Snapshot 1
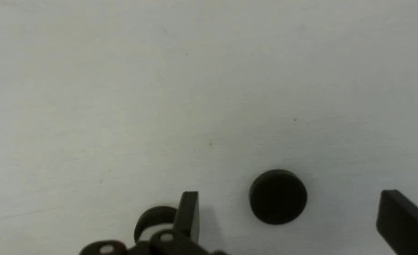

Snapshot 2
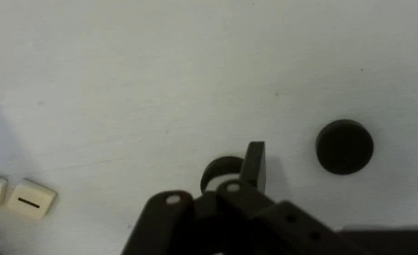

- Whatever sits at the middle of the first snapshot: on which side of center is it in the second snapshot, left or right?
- right
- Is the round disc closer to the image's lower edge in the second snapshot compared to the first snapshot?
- no
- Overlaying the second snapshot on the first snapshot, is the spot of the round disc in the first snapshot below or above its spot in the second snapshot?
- below
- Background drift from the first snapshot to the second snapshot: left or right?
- right
